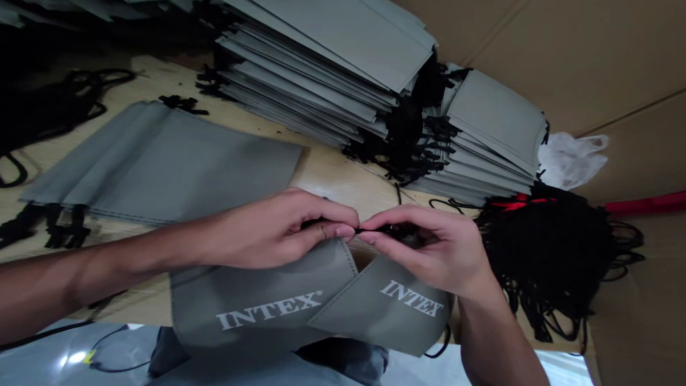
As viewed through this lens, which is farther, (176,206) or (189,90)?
(189,90)

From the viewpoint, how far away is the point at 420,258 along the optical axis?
17.1 centimetres

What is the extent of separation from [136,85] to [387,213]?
1.236 feet

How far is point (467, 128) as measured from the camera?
0.998 feet

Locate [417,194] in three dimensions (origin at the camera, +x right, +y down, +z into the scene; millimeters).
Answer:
(125, 3, 351)

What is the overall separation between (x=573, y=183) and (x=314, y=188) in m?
0.544

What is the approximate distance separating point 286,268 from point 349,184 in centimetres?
17.9

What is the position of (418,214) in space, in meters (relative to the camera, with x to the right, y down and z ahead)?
(0.062, 0.024, 0.171)

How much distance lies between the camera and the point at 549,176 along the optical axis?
440mm

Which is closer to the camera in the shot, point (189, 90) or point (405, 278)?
point (405, 278)

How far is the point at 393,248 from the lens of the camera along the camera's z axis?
0.590ft

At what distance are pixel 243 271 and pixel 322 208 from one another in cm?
11.8

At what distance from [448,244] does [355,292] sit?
0.365 ft

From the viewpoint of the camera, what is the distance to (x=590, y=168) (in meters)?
0.405

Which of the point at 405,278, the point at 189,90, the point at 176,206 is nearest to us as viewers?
the point at 405,278

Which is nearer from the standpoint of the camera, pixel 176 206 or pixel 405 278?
pixel 405 278

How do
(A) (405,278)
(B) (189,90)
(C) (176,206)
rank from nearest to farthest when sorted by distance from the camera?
(A) (405,278) < (C) (176,206) < (B) (189,90)

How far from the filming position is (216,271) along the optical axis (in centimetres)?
21.2

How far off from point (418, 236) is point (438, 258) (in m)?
0.035

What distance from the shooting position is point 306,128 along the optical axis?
30.7 cm

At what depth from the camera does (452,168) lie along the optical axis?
0.292 metres

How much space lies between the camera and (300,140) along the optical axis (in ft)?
1.112

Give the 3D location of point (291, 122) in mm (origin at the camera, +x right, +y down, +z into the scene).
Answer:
(-66, -123, 308)
